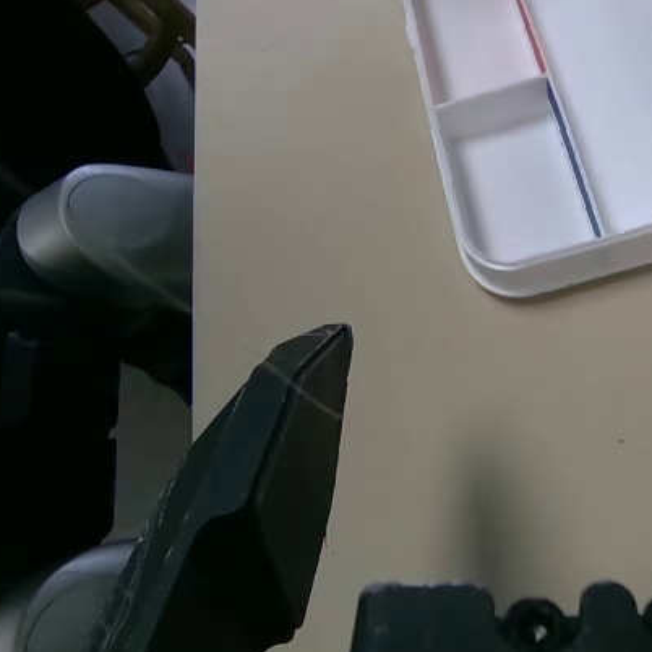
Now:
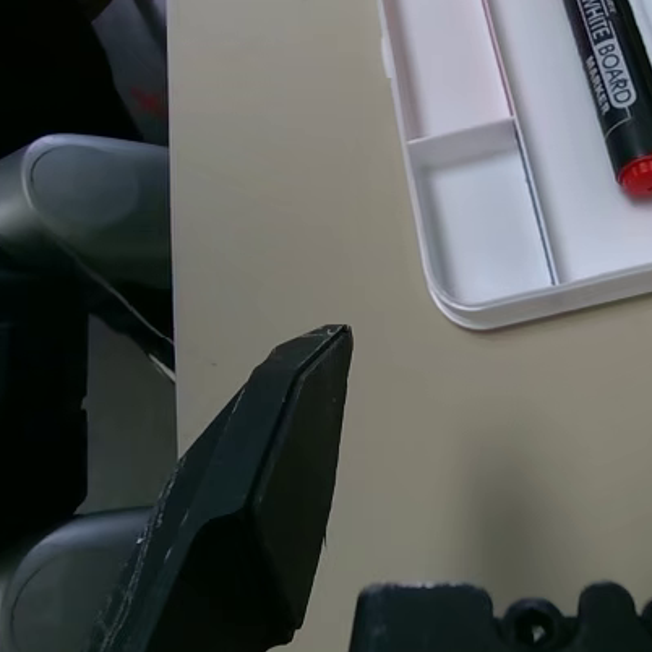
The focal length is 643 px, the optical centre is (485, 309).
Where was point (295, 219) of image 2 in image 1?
[318, 197]
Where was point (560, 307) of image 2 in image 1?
[607, 266]
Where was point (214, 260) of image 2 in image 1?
[234, 242]
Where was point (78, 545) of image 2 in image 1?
[98, 575]
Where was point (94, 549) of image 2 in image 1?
[115, 579]
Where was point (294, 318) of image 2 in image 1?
[315, 296]
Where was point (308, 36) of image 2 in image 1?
[333, 23]
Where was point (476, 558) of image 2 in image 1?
[519, 548]
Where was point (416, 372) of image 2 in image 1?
[447, 344]
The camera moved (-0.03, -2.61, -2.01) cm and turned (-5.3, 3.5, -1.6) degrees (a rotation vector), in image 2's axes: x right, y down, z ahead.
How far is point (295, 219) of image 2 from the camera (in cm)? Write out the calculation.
Same point in image 1: (318, 197)
Lens distortion: small
Corrected for the turn = (318, 197) rotated by (5.3, -3.5, 1.6) degrees = (275, 126)
Disparity in y = 126 - 219 = -93 px
Pixels from centre = 126 - 309 = -183 px
Depth = (focal length · move down - pixels from centre · move ahead) / disparity = (643 · (-2.61) - (-183) · (-2.01)) / (-93) = (-1678.23 - 367.83) / (-93) = -2046.06 / (-93) = 22.0 cm
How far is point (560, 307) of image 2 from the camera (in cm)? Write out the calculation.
Same point in image 1: (607, 266)
Lens distortion: small
Corrected for the turn = (607, 266) rotated by (5.3, -3.5, 1.6) degrees = (570, 209)
Disparity in y = 209 - 307 = -98 px
Pixels from centre = 209 - 309 = -100 px
Depth = (focal length · move down - pixels from centre · move ahead) / disparity = (643 · (-2.61) - (-100) · (-2.01)) / (-98) = (-1678.23 - 201) / (-98) = -1879.23 / (-98) = 19.2 cm
